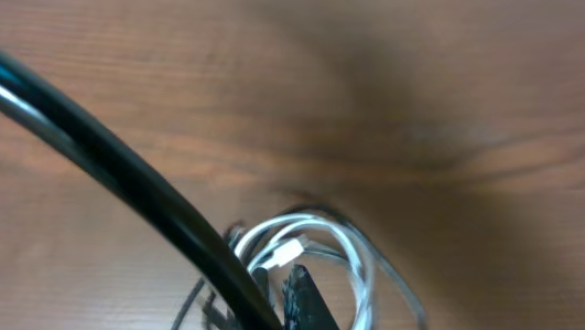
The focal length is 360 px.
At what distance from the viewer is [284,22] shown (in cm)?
29.3

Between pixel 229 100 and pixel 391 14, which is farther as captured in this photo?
pixel 391 14

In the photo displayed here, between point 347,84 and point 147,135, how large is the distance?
159 millimetres

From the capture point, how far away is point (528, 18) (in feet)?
1.05

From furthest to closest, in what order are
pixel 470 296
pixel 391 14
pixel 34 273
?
pixel 391 14 > pixel 470 296 > pixel 34 273

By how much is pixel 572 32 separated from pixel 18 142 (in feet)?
1.49

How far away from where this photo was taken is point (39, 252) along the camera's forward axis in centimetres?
23.3

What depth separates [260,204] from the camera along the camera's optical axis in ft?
0.84

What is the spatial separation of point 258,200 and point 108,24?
0.601ft

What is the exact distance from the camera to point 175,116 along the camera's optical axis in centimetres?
26.5

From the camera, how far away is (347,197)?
26.6 cm

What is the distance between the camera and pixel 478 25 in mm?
312

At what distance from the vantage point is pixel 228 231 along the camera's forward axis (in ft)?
0.82

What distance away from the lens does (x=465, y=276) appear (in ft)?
0.86

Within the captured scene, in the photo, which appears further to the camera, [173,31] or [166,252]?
[173,31]

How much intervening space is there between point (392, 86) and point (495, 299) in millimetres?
175

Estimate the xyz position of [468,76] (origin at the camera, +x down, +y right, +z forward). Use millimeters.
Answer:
(-72, 143, 300)

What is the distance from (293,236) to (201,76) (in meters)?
0.14

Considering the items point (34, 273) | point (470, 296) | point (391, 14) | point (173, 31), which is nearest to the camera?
point (34, 273)

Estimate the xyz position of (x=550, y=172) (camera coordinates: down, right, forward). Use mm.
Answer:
(6, 201, 288)

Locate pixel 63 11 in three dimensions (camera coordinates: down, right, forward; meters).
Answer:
(-0.122, -0.182, 0.275)

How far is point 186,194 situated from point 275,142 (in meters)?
0.08

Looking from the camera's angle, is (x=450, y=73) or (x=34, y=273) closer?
(x=34, y=273)
